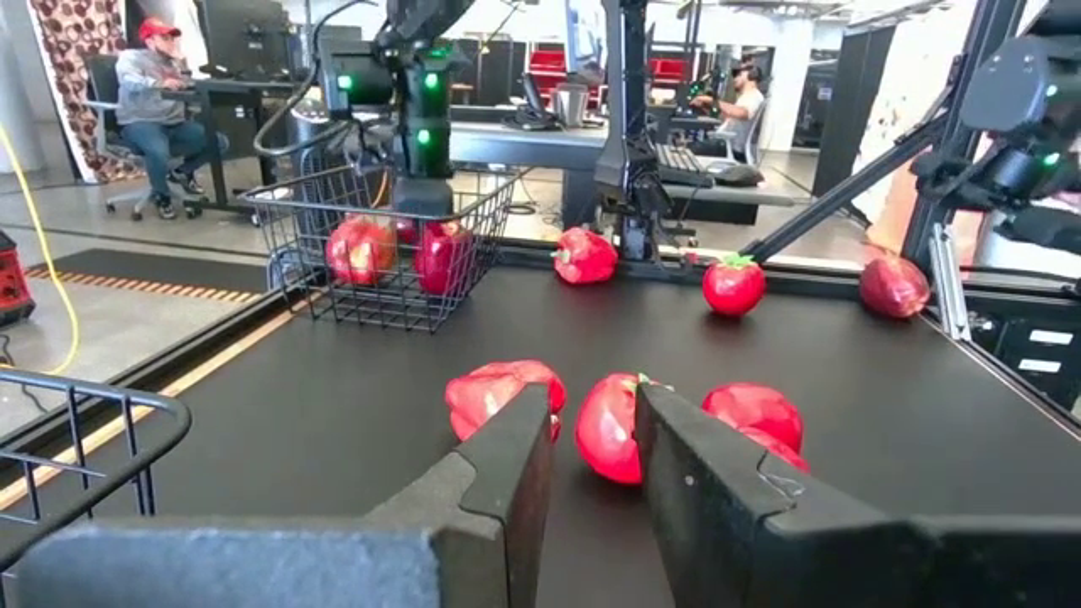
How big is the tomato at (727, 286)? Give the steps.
Physical size ≈ 6.9 cm
Edge pixels: (703, 286), (765, 286)
Apparent size = 765 - 703 = 62 px
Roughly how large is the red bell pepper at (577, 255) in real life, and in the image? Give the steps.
Physical size ≈ 8.2 cm
Edge pixels: (553, 255), (617, 255)
Apparent size = 617 - 553 = 64 px
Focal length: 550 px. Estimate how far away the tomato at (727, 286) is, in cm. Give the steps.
Distance from the camera = focal length × physical size / apparent size = 550 × 6.9 / 62 = 61.2 cm
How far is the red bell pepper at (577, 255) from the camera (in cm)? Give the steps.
Distance from the camera = focal length × physical size / apparent size = 550 × 8.2 / 64 = 70.5 cm
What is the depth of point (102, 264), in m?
3.196
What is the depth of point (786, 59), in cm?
393.8
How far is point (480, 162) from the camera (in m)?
1.103
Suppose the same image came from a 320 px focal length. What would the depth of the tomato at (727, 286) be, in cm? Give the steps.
Distance from the camera = focal length × physical size / apparent size = 320 × 6.9 / 62 = 35.6 cm
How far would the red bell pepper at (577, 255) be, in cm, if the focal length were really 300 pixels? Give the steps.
Distance from the camera = focal length × physical size / apparent size = 300 × 8.2 / 64 = 38.4 cm
